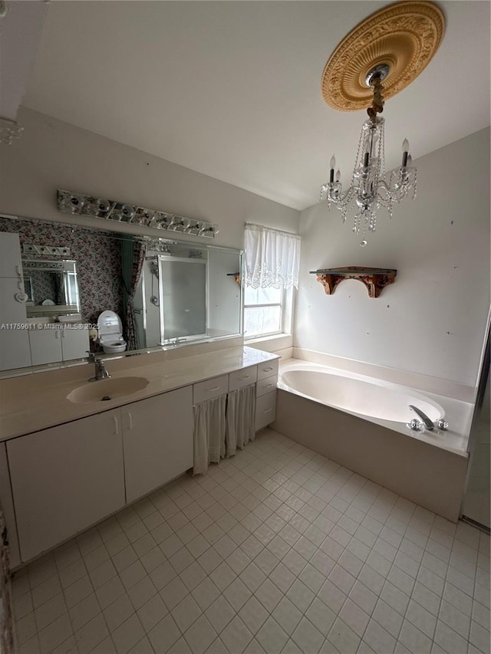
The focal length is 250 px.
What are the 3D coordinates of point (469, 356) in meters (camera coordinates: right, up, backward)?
(1.89, -0.25, -2.11)

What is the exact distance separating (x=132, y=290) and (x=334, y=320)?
218 cm

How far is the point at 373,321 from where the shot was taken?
2.62 meters

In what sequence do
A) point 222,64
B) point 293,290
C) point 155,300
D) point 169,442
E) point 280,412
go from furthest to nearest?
point 293,290 > point 280,412 > point 155,300 > point 169,442 > point 222,64

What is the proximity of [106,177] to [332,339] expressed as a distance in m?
2.63

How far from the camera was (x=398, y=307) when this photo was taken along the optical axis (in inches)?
96.2

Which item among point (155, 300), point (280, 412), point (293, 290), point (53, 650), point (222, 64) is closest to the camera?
point (53, 650)

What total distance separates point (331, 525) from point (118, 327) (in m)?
1.91

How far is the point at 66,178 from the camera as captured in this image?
153cm

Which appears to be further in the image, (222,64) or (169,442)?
(169,442)

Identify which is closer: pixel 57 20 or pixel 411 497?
pixel 57 20

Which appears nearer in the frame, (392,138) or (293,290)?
(392,138)

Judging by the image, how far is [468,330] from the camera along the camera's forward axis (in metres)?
2.09

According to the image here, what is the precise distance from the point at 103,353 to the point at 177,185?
143cm

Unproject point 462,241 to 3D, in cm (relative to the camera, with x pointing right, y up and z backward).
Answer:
(180, 70, -207)

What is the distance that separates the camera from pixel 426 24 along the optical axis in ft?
3.64

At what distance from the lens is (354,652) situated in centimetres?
99

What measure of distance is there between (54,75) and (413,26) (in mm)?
1674

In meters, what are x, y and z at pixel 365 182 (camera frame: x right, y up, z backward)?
(0.65, 0.78, -1.36)

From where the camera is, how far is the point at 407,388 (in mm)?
2422

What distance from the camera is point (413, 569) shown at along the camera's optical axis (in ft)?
4.26

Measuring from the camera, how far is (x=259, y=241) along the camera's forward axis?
2.67 m

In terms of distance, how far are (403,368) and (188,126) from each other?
2.71 metres
